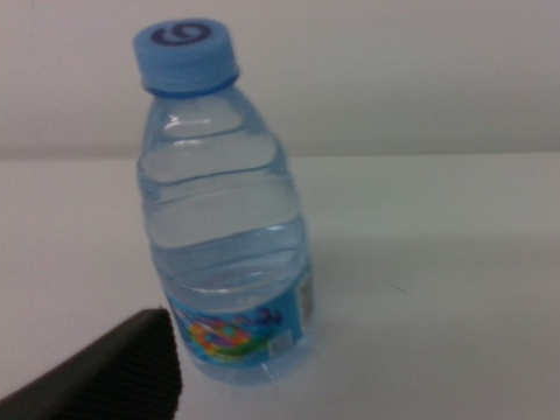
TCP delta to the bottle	5.7 centimeters to the left, 2.8 centimeters up, 7.5 centimeters forward.
